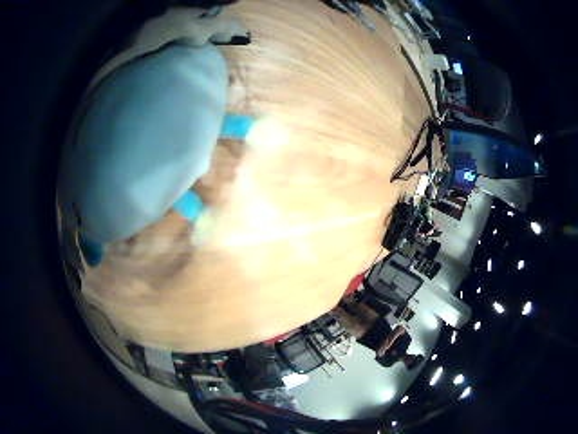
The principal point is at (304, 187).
<question>Quick one: depth of the spot at pixel (291, 270)? Report lengths in centimetres.</question>
<answer>16.1</answer>
<question>Compute the depth of the spot at pixel (210, 264) in camera coordinates. Report lengths in centimetres.</question>
<answer>10.2</answer>
<question>Distance of the spot at pixel (262, 259) from the lens? Report lengths in centimetres.</question>
<answer>13.1</answer>
<question>the spot at pixel (383, 167) vs the spot at pixel (354, 241), which is further away</question>
<answer>spot at pixel (354, 241)</answer>
<question>How far away does the spot at pixel (235, 185) sit from the point where this was shot? Report lengths in centimetres.</question>
<answer>9.4</answer>
